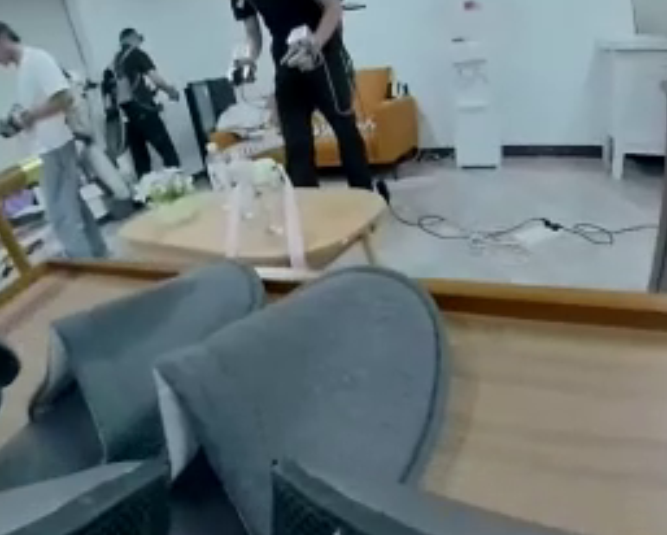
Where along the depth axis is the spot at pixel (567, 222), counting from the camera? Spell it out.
six feet

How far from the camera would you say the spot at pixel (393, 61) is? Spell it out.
ten feet

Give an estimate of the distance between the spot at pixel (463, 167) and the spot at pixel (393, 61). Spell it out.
three feet

